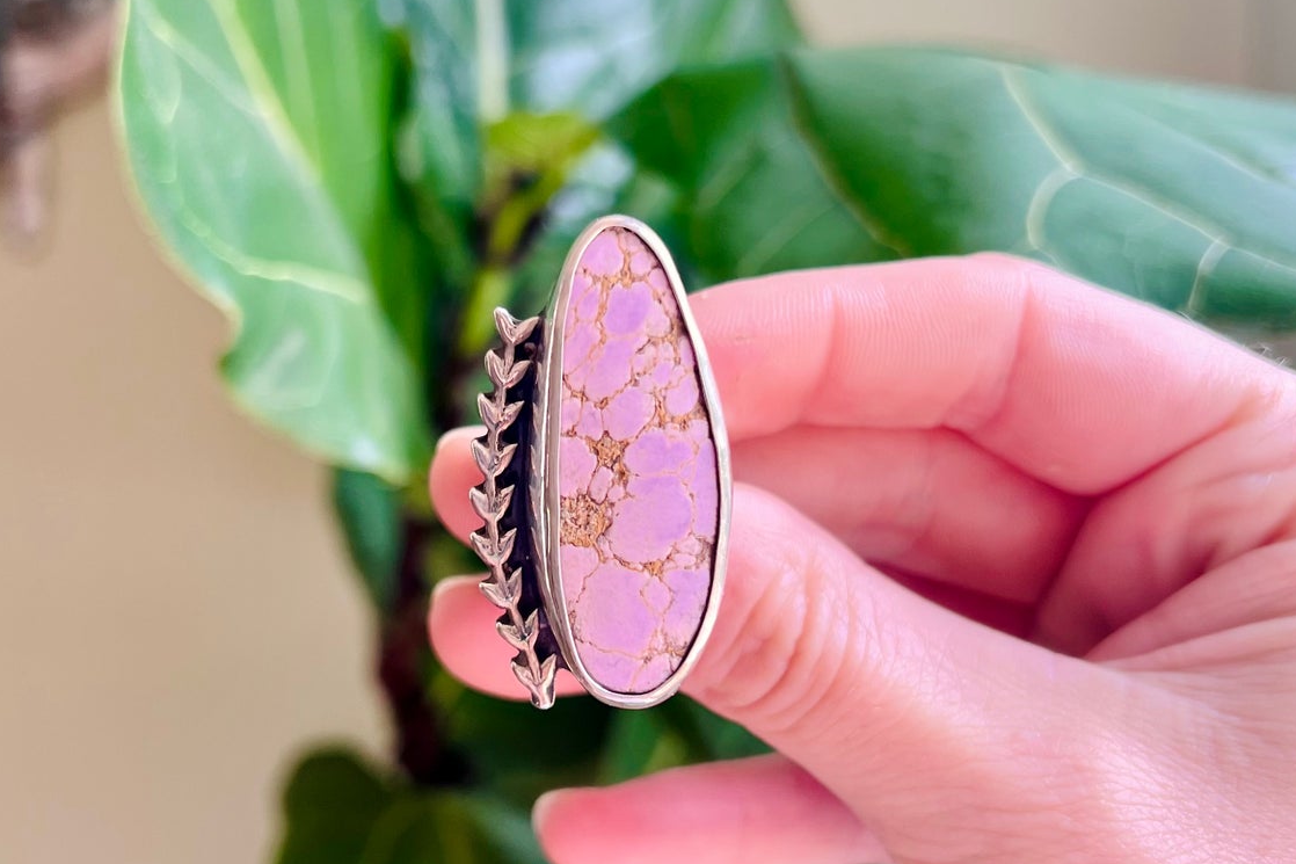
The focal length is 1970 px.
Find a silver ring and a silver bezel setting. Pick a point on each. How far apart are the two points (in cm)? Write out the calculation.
Silver ring: at (605, 474), depth ≈ 16.9 cm
Silver bezel setting: at (553, 479), depth ≈ 16.8 cm
Gap in the image plane ≈ 0.4 cm
Depth gap = 16.9 - 16.8 = 0.1 cm
Total distance = √(gap in the image plane² + depth gap²) = √(0.4² + 0.1²) = 0.4 cm
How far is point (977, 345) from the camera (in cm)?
20.2
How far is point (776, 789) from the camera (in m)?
0.227
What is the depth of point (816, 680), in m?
0.176
